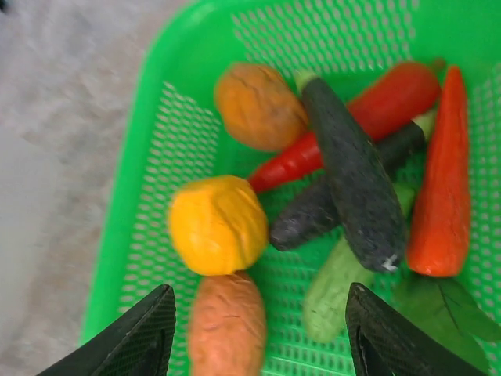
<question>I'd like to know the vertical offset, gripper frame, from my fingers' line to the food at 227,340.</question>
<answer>Target offset 109 millimeters down.</answer>
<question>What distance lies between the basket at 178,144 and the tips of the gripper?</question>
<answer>Looks like 188 millimeters.</answer>
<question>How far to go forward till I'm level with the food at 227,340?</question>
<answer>Approximately 69 millimeters.</answer>
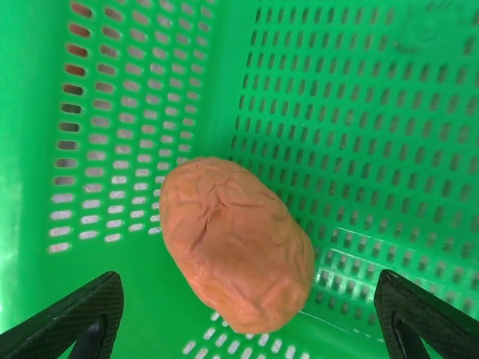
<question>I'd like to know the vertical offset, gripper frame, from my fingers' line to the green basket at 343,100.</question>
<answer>Target offset 46 millimeters up.</answer>
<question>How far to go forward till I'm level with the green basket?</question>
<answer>Approximately 74 millimeters.</answer>
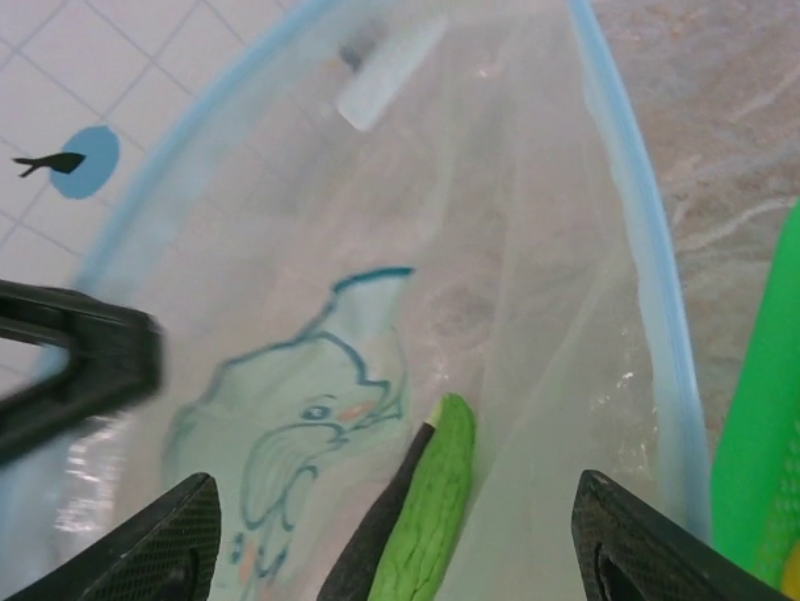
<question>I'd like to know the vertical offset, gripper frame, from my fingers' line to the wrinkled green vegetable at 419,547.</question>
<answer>Target offset 202 millimeters down.</answer>
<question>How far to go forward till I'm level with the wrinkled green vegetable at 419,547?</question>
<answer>Approximately 156 millimeters.</answer>
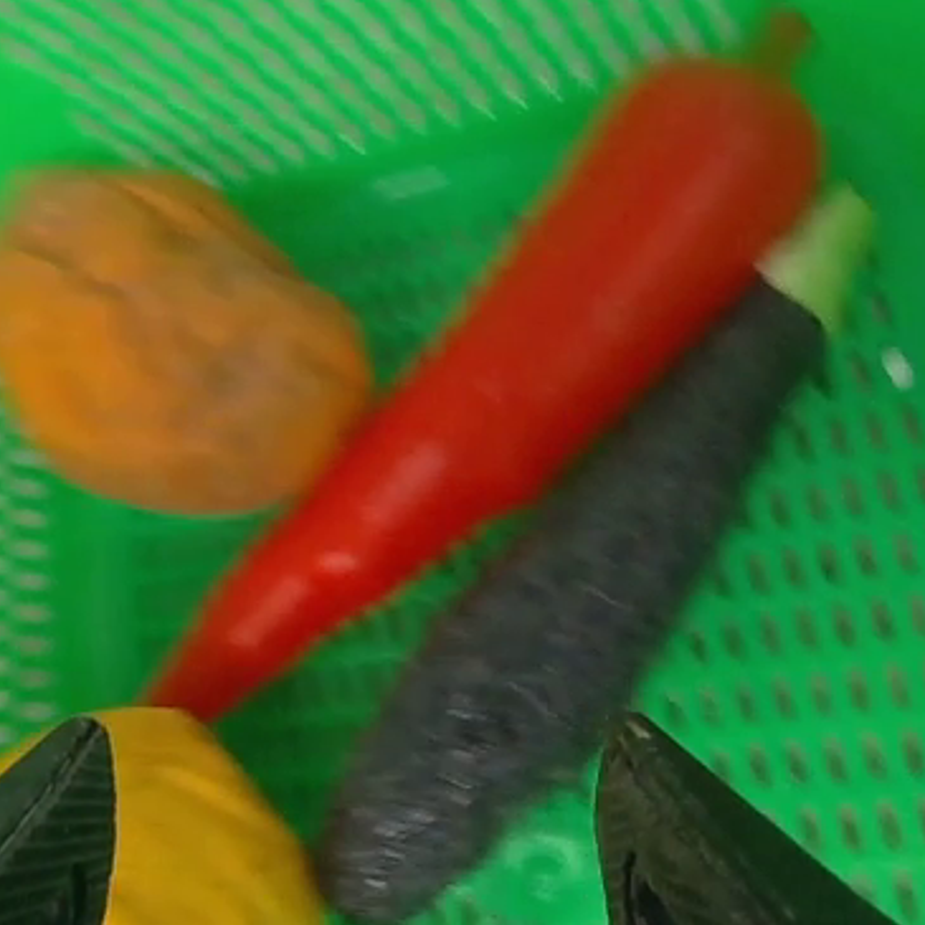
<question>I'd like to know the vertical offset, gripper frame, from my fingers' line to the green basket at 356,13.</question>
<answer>Target offset 58 millimeters up.</answer>
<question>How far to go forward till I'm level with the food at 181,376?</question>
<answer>Approximately 93 millimeters.</answer>
